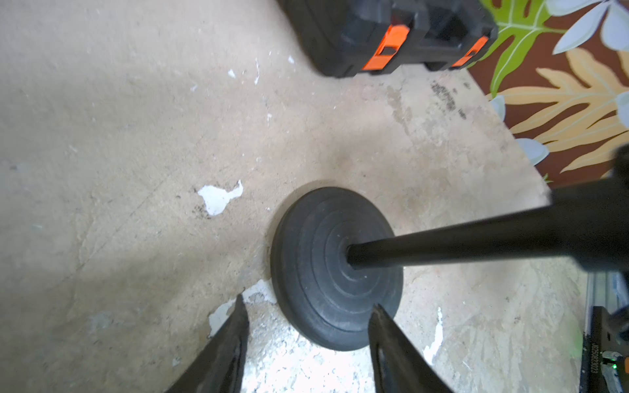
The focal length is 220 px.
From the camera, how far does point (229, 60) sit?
20.1 cm

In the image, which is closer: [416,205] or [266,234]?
[266,234]

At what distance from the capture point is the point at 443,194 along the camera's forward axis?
10.76 inches

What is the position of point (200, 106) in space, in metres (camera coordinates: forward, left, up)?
(0.174, 0.089, 0.064)

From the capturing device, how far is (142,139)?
148 mm

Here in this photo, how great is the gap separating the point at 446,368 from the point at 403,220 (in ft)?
0.403

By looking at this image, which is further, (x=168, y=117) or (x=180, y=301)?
(x=168, y=117)

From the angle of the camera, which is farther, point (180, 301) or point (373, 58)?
point (373, 58)

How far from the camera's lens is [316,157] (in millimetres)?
206

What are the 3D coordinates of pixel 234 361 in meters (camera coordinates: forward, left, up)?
(0.078, 0.028, -0.056)

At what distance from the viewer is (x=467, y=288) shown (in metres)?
0.235

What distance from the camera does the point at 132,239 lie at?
12.7cm

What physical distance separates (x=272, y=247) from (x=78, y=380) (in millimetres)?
107

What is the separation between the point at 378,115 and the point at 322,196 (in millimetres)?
151

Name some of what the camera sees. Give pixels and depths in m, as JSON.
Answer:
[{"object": "black pole", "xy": [476, 239], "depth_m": 0.084}]

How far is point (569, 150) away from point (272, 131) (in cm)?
60.6

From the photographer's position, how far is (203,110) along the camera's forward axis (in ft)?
0.569

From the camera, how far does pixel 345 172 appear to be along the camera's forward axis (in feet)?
0.706
